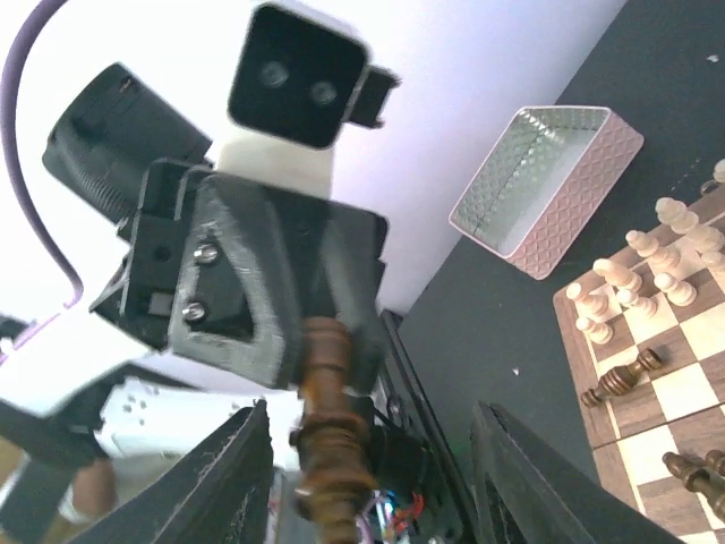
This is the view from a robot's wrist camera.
[request] Could you work out how far sideways the hand has to go to line up with the board at (673, 413)?
A: right by 18.8 centimeters
B: left by 18.8 centimeters
[reply] A
[request] How far ahead of your fingertips is the board at (673, 413), counting only the way the gripper faces?
A: 13.6 centimeters
B: 22.1 centimeters
[reply] A
